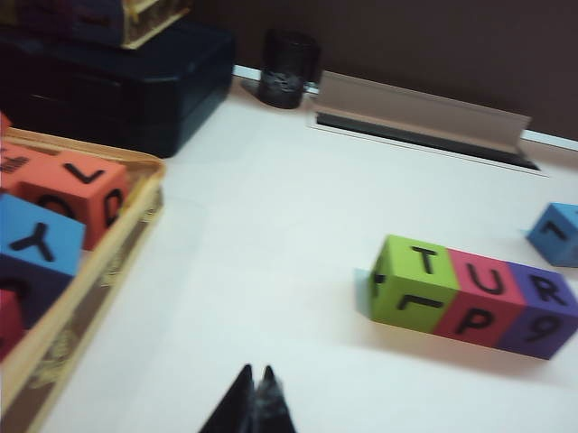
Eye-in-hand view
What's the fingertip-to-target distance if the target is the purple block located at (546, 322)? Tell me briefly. 0.289 m, roughly.
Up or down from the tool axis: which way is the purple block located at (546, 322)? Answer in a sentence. Move down.
